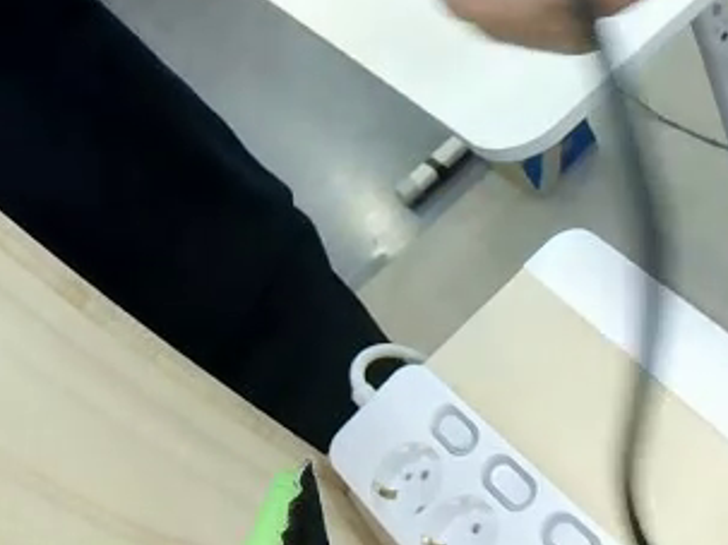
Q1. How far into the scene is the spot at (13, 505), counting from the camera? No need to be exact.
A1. ~19 centimetres.

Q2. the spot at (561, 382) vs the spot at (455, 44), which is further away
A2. The spot at (455, 44).

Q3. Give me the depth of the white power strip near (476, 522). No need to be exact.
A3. ~38 centimetres.

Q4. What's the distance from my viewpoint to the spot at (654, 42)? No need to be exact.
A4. ~68 centimetres.

